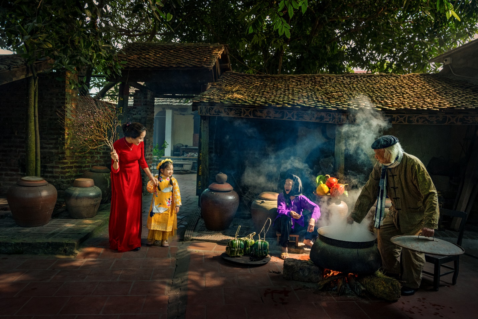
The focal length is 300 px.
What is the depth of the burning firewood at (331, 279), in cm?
420.7
